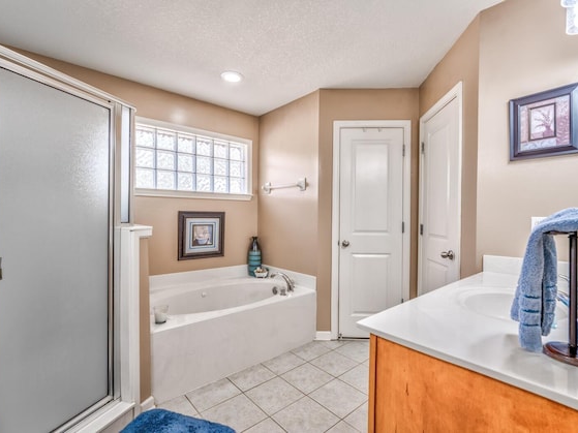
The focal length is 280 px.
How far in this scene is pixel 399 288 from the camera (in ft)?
8.40

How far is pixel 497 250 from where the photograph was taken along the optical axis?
4.84 feet

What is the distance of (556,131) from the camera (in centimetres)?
126

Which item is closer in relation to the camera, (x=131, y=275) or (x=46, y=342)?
(x=46, y=342)

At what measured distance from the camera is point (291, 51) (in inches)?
80.1

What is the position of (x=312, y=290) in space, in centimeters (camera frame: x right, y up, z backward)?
(23, -71, -267)

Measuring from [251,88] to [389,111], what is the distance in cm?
129

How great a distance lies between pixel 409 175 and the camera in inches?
98.9

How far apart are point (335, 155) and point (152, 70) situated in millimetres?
1688

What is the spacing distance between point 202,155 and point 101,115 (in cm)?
156

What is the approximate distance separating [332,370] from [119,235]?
1745mm

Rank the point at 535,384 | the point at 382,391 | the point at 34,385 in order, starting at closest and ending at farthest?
the point at 535,384 < the point at 382,391 < the point at 34,385

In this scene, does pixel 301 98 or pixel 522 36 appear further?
pixel 301 98

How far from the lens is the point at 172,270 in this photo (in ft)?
9.13

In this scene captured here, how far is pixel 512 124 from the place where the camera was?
1411 millimetres

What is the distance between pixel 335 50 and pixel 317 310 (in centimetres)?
219

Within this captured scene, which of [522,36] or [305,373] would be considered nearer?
[522,36]

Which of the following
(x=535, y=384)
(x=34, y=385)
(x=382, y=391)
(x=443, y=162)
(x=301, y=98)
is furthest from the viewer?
(x=301, y=98)

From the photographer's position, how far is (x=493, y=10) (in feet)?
4.97

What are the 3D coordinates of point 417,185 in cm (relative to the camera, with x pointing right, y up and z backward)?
(116, 28, -248)

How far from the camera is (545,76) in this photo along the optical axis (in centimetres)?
130

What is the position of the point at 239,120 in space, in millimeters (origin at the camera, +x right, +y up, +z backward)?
(-559, 1094, -3245)

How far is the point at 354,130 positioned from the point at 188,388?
244cm
